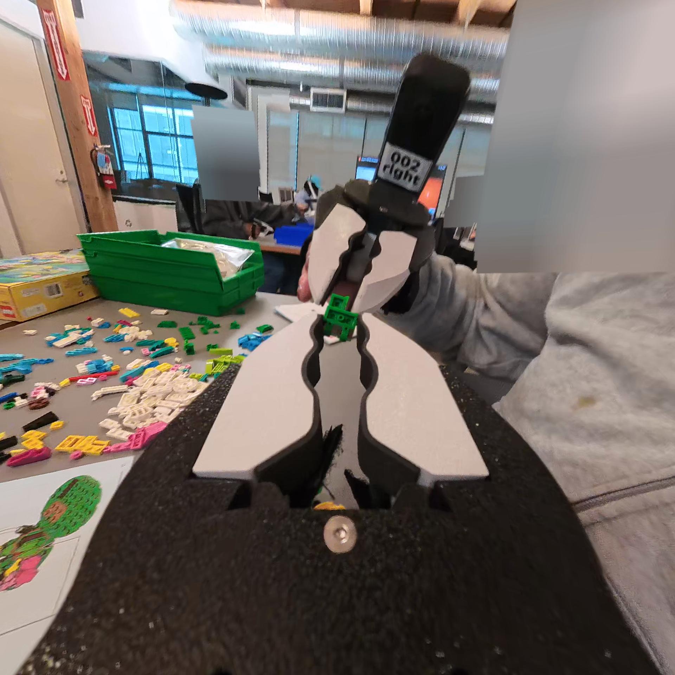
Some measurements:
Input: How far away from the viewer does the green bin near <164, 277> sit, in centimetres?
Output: It's roughly 54.8 cm from the lens.
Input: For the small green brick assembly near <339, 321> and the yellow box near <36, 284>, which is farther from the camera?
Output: The yellow box is deeper.
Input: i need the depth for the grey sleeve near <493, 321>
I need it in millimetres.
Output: It's about 396 mm away.
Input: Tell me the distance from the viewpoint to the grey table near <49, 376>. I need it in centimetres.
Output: Looks like 34.8 cm.
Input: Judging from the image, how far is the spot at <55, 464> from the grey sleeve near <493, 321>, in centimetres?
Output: I'd say 50.1 cm.
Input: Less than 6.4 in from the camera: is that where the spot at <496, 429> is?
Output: yes
